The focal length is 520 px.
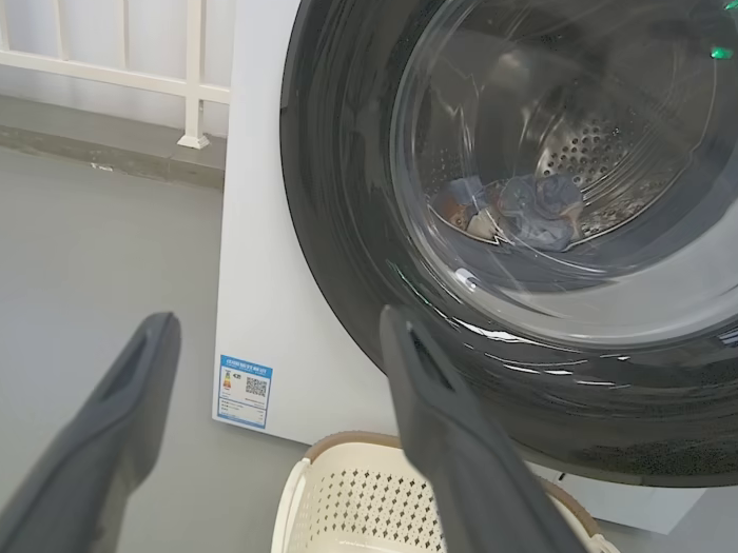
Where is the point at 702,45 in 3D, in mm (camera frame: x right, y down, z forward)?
(250, -174, 402)

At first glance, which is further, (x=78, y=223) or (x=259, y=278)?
(x=78, y=223)

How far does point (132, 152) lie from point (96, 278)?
0.426 metres

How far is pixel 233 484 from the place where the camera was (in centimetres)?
61.4

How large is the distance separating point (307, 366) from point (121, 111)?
1.000 m

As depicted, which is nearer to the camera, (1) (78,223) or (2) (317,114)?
(2) (317,114)

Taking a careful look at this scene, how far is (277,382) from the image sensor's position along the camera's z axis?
2.007 feet

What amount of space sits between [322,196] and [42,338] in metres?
0.569

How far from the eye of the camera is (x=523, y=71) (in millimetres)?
446

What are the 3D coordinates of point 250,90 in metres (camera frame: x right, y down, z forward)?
(-0.103, -0.164, 0.432)

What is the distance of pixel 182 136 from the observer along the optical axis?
3.975ft

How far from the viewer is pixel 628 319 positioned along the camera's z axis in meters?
0.521

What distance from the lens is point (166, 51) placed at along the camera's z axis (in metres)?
1.068

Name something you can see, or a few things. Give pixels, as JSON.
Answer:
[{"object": "clothes", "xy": [519, 209]}]

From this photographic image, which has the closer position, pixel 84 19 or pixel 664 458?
pixel 664 458

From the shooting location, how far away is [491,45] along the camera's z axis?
42.9 centimetres

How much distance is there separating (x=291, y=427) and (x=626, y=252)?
1.370 feet

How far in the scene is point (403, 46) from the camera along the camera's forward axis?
40.6cm
